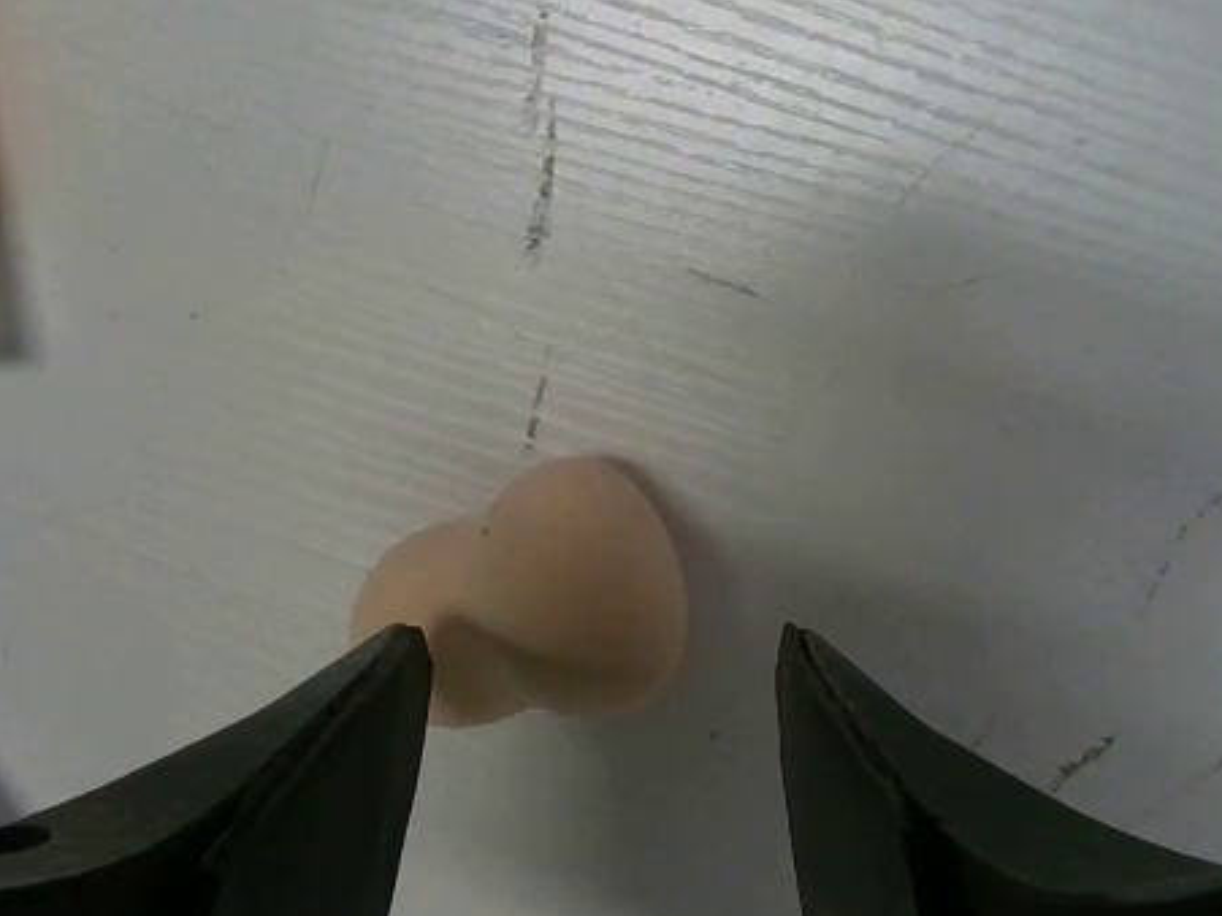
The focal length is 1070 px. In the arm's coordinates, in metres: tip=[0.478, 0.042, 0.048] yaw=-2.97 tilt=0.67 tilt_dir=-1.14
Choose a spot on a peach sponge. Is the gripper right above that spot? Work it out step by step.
Peach sponge: pixel (532, 594)
Where the gripper would land: (604, 646)
Offset right in the image ≈ -0.009 m
Offset up in the image ≈ 0.009 m
Image right, in the arm's axes = (cos(yaw), sin(yaw)) = (cos(-2.97), sin(-2.97)) = (-0.985, -0.171)
Image up, in the arm's axes = (-sin(yaw), cos(yaw)) = (0.171, -0.985)
Move = offset right × image right + offset up × image up = -0.009 × (-0.985, -0.171) + 0.009 × (0.171, -0.985) = (0.010, -0.007) m
Goal = tip + move = (0.478, 0.042) + (0.010, -0.007) = (0.488, 0.035) m
Distance to move = √(0.010² + (-0.007)²) = 0.012 m
Lined up (within 0.02 m)? 0.012 < 0.02, so yes
